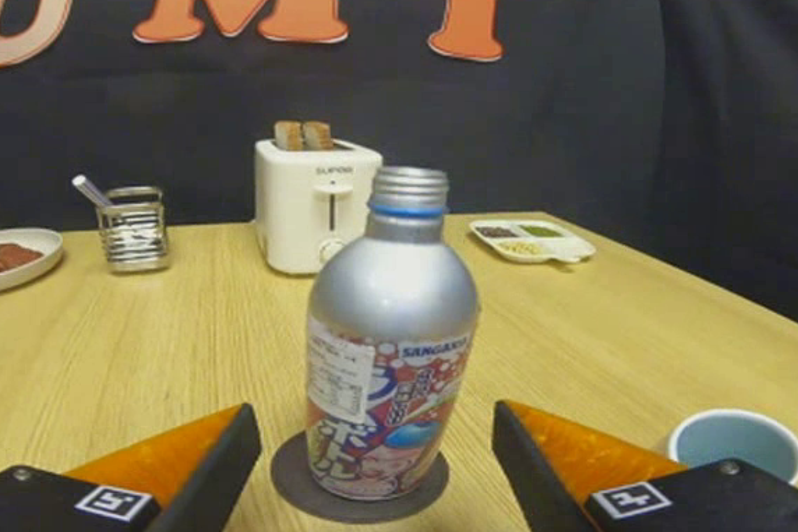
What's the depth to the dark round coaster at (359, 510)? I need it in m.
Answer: About 0.190 metres from the camera.
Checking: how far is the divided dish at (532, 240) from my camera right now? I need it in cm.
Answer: Maybe 59.9 centimetres.
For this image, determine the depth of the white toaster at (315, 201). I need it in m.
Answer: It's about 0.460 metres away.
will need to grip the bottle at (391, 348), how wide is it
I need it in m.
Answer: 0.060 metres wide.
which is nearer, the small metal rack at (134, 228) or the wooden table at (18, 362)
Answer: Going with the wooden table.
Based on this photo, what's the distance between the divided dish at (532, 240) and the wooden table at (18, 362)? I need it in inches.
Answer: Looks like 24.0 inches.
